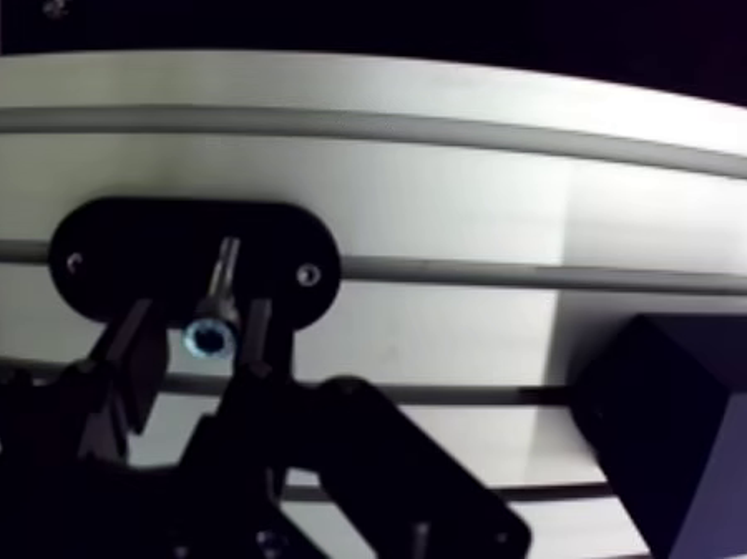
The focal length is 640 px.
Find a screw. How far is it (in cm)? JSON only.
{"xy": [307, 276], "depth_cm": 21.5}
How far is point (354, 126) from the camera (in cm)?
21.6
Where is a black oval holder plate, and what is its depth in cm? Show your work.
Position in the image: (133, 244)
Edge pixels: (48, 258), (339, 268)
Span in pixels = √((339 - 48)² + (268 - 258)²) = 291 px
True span ≈ 10.3 cm
Depth = focal length × true span / span in pixels = 640 × 10.3 / 291 = 22.7 cm
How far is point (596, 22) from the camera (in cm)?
20.0
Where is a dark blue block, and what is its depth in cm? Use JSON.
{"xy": [717, 403], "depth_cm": 17.0}
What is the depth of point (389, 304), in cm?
22.9
